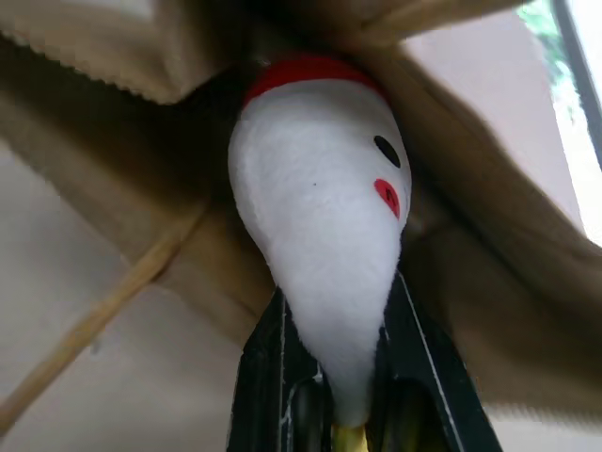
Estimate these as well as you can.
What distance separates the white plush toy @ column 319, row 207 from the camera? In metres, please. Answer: ~0.064 metres.
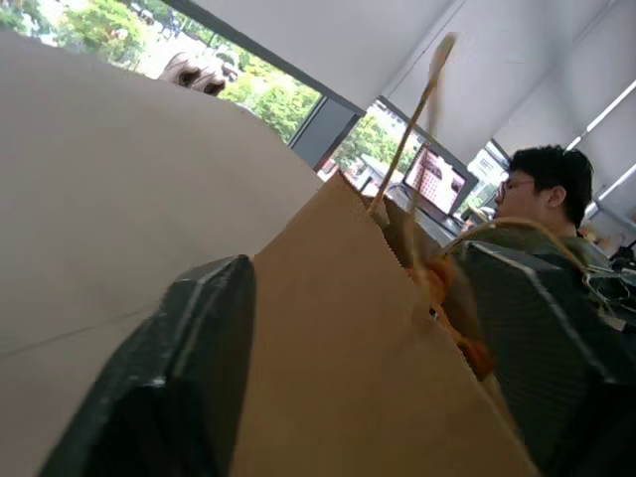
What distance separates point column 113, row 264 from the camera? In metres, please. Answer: ~0.276 metres.
